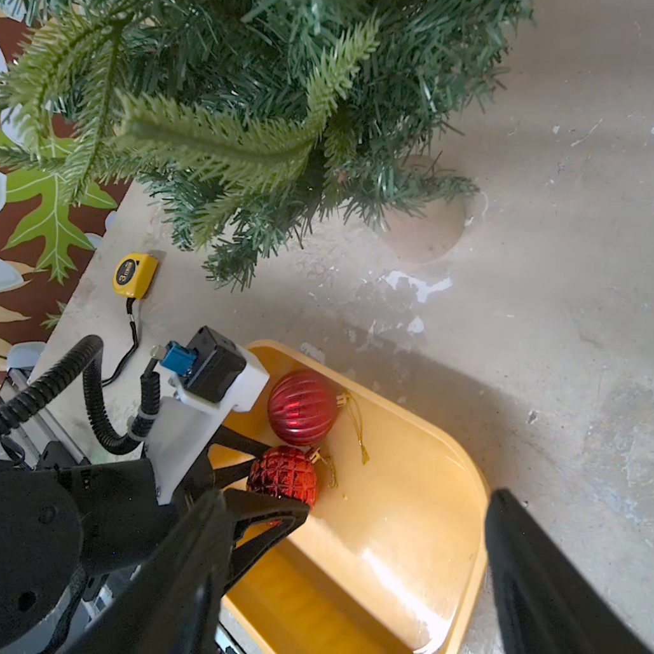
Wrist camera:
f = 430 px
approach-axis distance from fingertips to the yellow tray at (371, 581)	12.5 centimeters.
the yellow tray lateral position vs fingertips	Right 1.1 centimeters.
